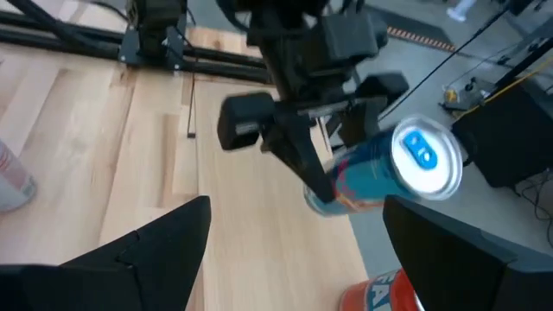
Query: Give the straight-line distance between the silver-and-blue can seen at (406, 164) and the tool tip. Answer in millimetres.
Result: 90
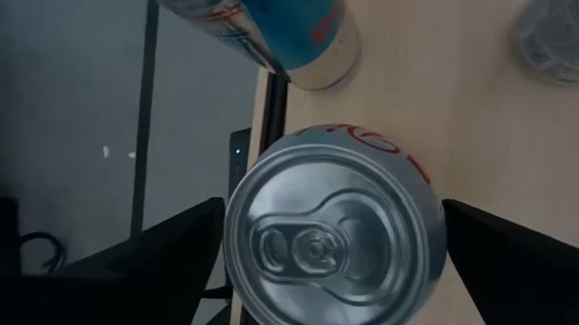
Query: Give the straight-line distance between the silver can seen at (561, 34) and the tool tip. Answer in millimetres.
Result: 111
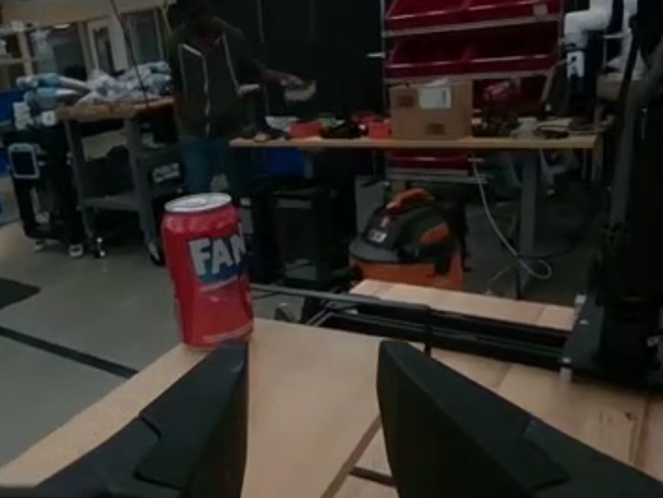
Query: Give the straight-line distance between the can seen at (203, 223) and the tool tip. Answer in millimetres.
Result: 369
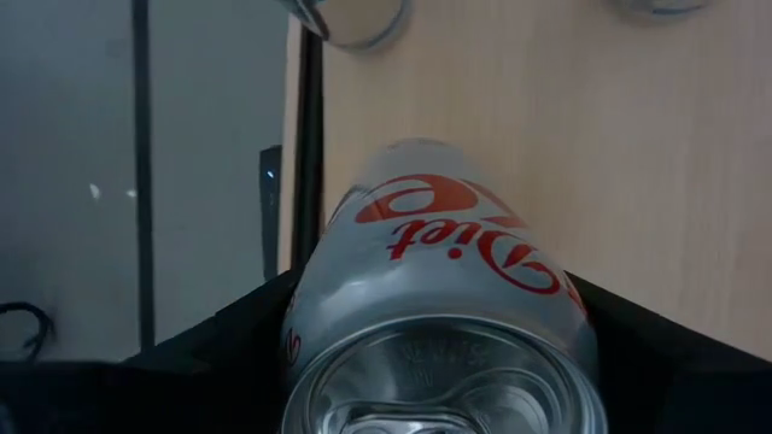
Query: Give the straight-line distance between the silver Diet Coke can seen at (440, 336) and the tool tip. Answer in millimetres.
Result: 55
